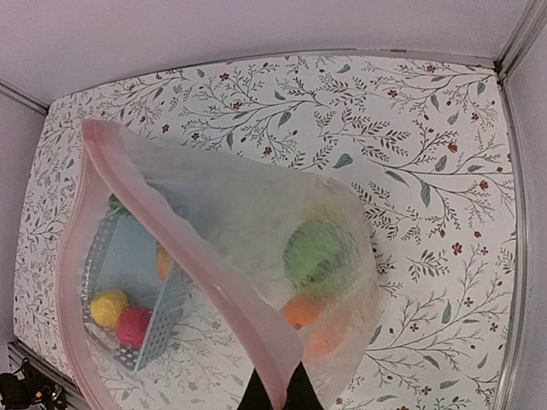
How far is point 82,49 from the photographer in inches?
18.38

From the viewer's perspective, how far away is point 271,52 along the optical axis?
499 mm

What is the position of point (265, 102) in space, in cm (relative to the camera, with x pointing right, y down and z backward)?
(-1.6, -16.9, -46.7)

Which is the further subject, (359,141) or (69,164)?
(69,164)

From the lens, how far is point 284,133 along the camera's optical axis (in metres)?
0.45

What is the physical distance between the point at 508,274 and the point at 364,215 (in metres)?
0.24

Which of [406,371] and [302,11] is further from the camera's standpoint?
[302,11]

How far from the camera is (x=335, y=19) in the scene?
15.75 inches

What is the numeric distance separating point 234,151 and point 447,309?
1.312ft

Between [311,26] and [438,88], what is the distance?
0.766 feet

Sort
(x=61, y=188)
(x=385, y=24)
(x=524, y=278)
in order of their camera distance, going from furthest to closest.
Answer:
1. (x=61, y=188)
2. (x=385, y=24)
3. (x=524, y=278)

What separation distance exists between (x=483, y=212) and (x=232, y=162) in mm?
388

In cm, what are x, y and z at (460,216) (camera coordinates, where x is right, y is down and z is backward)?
(26.2, 1.8, -35.6)

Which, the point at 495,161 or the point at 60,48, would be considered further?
the point at 60,48

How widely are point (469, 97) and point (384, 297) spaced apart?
34.5cm

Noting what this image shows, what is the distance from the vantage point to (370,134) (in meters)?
0.41

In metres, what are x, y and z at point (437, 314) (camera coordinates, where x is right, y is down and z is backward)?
(0.222, 0.153, -0.338)

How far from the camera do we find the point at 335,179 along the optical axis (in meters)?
0.41

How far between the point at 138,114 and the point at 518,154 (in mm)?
704

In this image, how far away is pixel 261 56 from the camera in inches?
19.39

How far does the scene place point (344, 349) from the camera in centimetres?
31.3

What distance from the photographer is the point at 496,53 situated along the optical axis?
0.38 meters

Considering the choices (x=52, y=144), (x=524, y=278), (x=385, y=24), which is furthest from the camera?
(x=52, y=144)
